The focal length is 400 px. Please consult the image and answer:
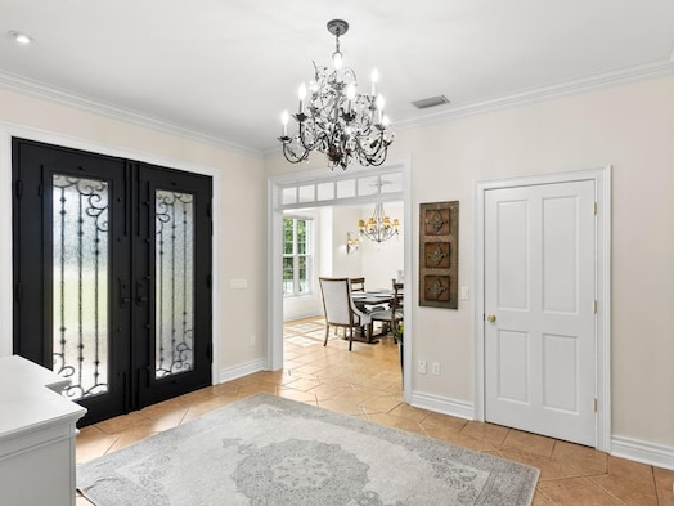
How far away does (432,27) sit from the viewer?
230cm

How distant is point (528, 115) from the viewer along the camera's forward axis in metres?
3.20

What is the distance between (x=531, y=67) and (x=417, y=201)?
4.80ft

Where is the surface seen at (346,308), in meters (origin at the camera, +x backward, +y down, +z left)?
(-6.45, 0.89, -0.17)

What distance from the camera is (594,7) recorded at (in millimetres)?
2068

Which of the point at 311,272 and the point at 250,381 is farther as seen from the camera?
the point at 311,272

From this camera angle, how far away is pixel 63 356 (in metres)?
3.45

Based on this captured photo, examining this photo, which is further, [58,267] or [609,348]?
[58,267]

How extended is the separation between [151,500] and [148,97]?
3.00 meters

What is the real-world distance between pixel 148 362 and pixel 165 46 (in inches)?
112

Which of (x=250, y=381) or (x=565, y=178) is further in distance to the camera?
(x=250, y=381)

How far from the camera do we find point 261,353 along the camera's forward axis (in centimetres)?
518

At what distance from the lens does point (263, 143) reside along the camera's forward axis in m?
4.78

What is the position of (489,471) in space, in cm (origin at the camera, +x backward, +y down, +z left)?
(-262, 144, -101)

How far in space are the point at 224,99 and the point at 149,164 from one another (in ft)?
3.66

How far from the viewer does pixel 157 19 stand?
2.30 meters

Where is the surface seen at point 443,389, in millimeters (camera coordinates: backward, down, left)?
(-3672, 1258, -985)

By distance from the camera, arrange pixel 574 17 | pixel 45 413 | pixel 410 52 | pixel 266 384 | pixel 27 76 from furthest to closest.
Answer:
pixel 266 384
pixel 27 76
pixel 410 52
pixel 574 17
pixel 45 413

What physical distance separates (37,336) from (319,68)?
299 centimetres

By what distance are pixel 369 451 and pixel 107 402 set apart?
2.39 meters

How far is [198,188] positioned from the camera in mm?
4439

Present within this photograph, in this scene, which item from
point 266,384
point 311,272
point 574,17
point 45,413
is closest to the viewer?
point 45,413

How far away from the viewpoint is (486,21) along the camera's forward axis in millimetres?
2226
